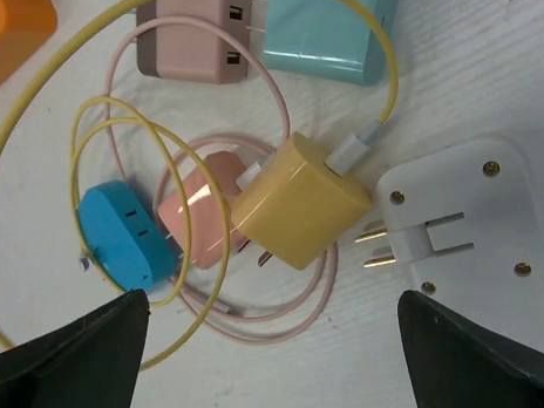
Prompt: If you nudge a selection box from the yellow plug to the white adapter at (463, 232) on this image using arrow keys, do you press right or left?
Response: right

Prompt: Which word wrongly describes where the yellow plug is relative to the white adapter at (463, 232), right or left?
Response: right

